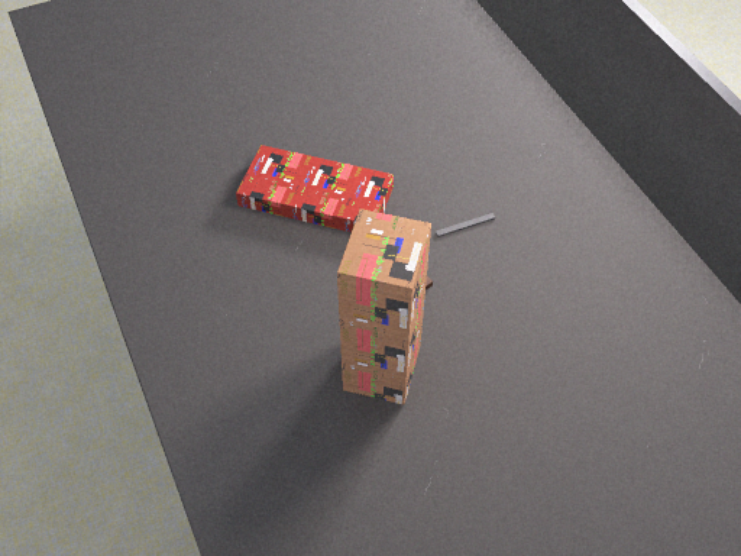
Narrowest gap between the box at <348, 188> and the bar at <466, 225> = 0.079 metres
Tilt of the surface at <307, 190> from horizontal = 0 deg
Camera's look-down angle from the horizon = 54 deg
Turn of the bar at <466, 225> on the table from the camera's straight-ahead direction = 68 deg
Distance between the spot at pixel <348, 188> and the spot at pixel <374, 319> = 0.347 metres
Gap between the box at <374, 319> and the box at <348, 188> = 0.154 metres
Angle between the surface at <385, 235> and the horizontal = 0 deg
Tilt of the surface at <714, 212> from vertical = 0 deg
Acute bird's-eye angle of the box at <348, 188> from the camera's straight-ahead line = 73 deg
